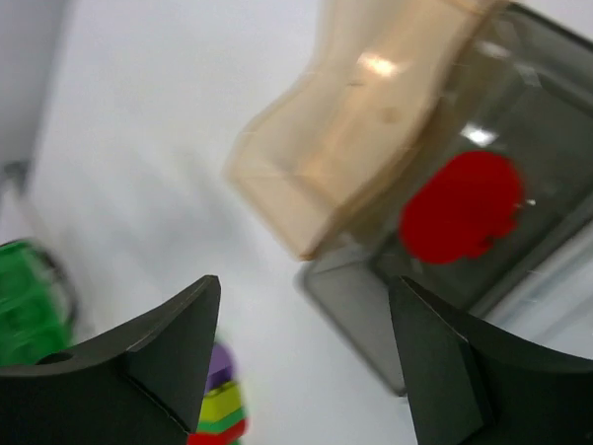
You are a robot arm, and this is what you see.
[INFO] which farther point (259, 229) or point (412, 46): Point (259, 229).
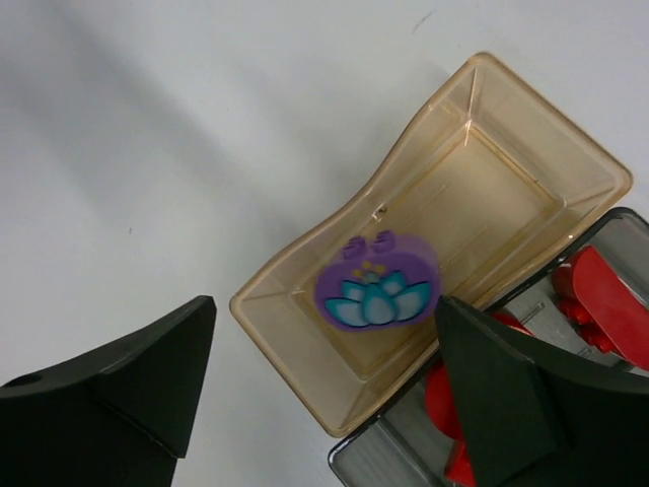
[INFO] which farther point (167, 293) or point (507, 234): Point (167, 293).
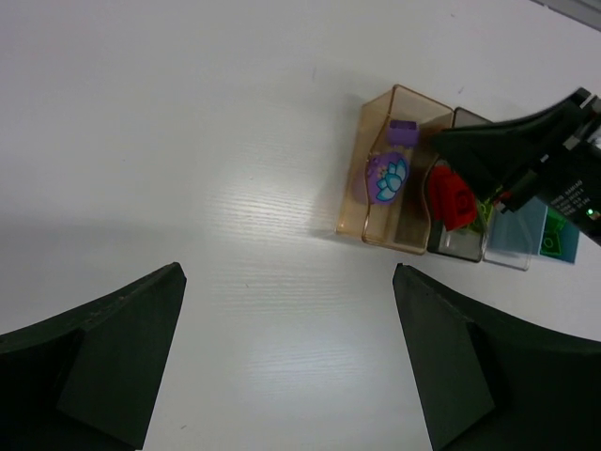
[INFO] which farther point (481, 95) or point (93, 18): Point (481, 95).
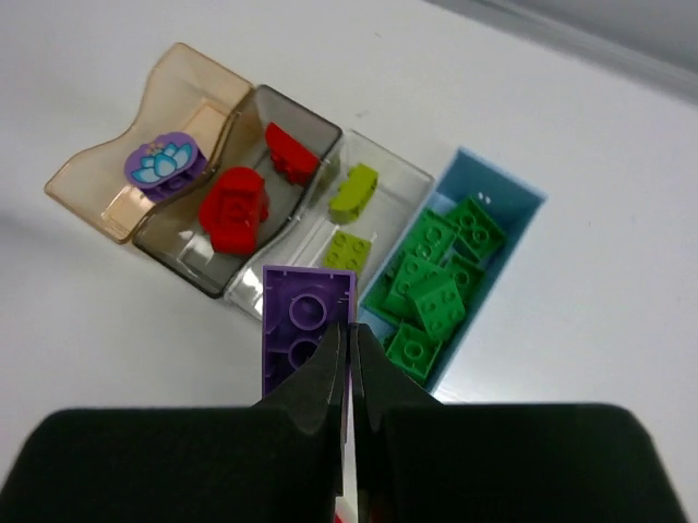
[INFO] which farther point (589, 141) or point (601, 401): Point (589, 141).
